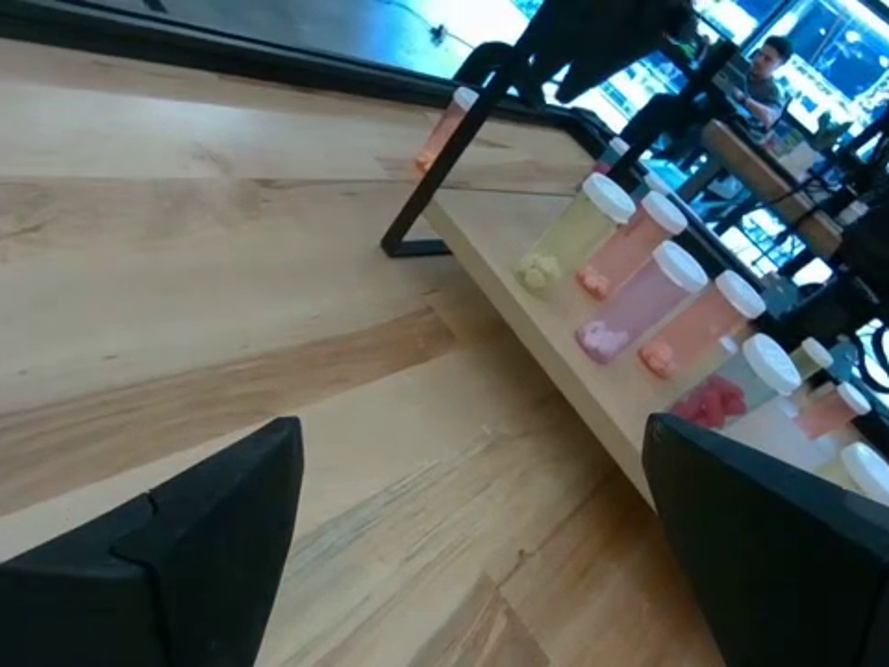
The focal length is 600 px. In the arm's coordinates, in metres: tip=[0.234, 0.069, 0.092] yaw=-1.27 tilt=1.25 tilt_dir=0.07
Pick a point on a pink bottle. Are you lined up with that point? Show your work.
Pink bottle: at (669, 278)
Going straight down, the gripper lands at: (246, 638)
Gap right in the image ≈ 0.123 m
Gap up in the image ≈ 0.144 m
Image right, in the arm's axes = (cos(yaw), sin(yaw)) = (cos(-1.27), sin(-1.27)) = (0.296, -0.955)
Image up, in the arm's axes = (-sin(yaw), cos(yaw)) = (0.955, 0.296)
Move = gap right * image right + gap up * image up = 0.123 * (0.296, -0.955) + 0.144 * (0.955, 0.296) = (0.174, -0.075) m
Target = tip + move = (0.234, 0.069) + (0.174, -0.075) = (0.408, -0.006) m
Length of the move = sqrt(0.174^2 + (-0.075)^2) = 0.189 m
Lined up (within 0.02 m)? 0.189 >= 0.02, so no
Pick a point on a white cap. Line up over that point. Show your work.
White cap: at (769, 360)
Going straight down, the gripper lands at: (246, 638)
Gap right in the image ≈ 0.160 m
Gap up in the image ≈ 0.107 m
Image right, in the arm's axes = (cos(yaw), sin(yaw)) = (cos(-1.27), sin(-1.27)) = (0.296, -0.955)
Image up, in the arm's axes = (-sin(yaw), cos(yaw)) = (0.955, 0.296)
Move = gap right * image right + gap up * image up = 0.160 * (0.296, -0.955) + 0.107 * (0.955, 0.296) = (0.150, -0.121) m
Target = tip + move = (0.234, 0.069) + (0.150, -0.121) = (0.384, -0.052) m
Length of the move = sqrt(0.150^2 + (-0.121)^2) = 0.193 m
Lined up already (within 0.02 m)? 0.193 >= 0.02, so no
